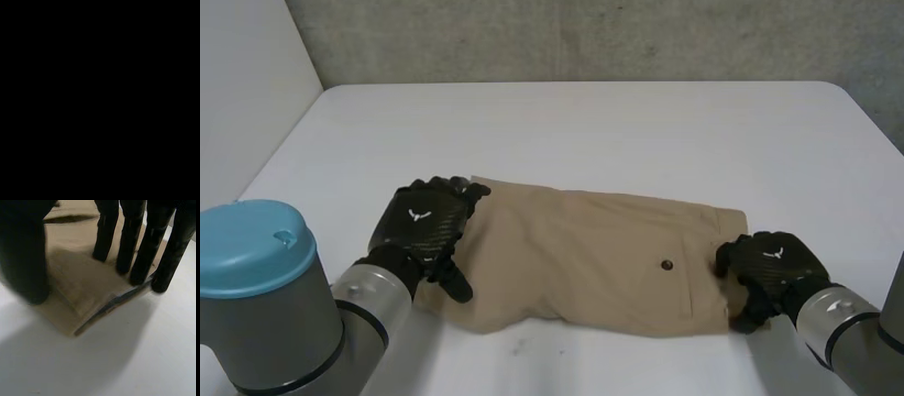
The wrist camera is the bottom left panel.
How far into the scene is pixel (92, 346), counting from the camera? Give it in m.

0.114

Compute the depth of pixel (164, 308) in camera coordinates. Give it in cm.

17.7

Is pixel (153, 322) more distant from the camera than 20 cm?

Nope

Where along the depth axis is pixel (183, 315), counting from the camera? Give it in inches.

7.1

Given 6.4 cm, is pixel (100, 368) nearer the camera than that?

Nope

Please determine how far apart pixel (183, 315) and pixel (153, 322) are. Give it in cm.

5.2

